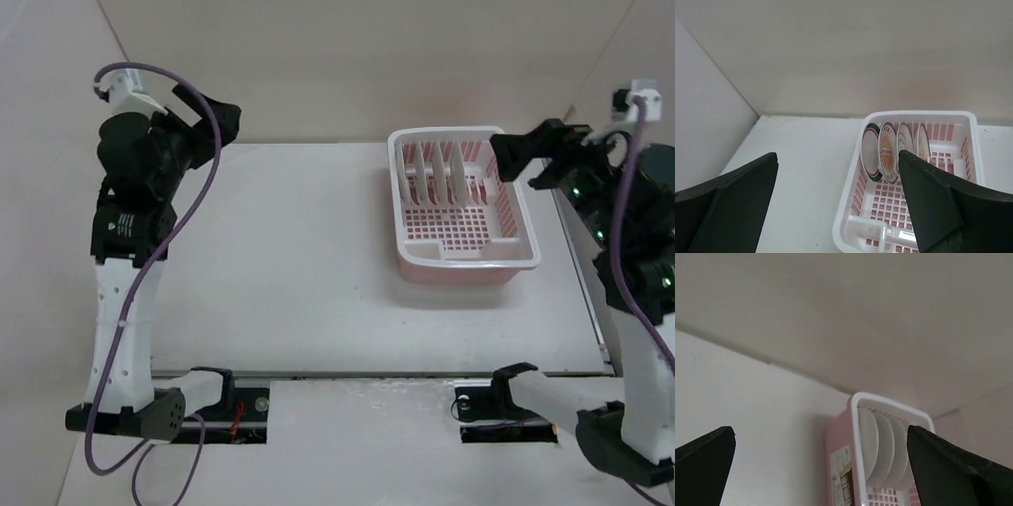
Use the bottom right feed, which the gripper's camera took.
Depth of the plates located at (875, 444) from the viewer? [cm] about 60.0 cm
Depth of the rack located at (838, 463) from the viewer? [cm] about 66.2 cm
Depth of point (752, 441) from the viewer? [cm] about 61.8 cm
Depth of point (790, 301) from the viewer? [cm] about 60.9 cm
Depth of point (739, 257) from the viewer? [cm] about 52.1 cm
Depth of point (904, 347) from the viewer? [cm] about 75.6 cm
